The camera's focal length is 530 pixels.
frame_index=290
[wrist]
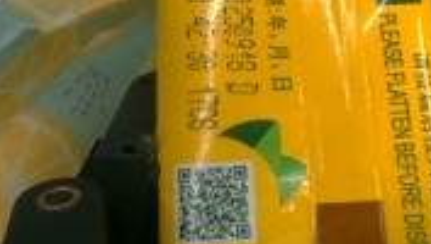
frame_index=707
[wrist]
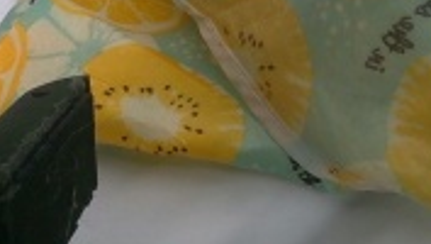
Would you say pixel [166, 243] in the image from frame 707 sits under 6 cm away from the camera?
no
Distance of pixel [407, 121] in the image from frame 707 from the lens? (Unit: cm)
11.5 cm
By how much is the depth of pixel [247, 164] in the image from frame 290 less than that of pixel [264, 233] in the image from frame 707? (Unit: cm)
7.7 cm
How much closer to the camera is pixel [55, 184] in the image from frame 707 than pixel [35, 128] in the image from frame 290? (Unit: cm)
9.5 cm
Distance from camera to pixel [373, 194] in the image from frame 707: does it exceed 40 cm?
no
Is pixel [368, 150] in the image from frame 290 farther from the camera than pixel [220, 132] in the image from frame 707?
no
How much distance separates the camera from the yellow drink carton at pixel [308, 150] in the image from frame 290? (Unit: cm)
7.4 cm
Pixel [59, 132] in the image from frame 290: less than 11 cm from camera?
no
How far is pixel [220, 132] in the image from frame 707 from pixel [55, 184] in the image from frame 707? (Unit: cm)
6.1 cm
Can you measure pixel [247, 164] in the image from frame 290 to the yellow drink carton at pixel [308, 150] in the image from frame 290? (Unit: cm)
0.9 cm
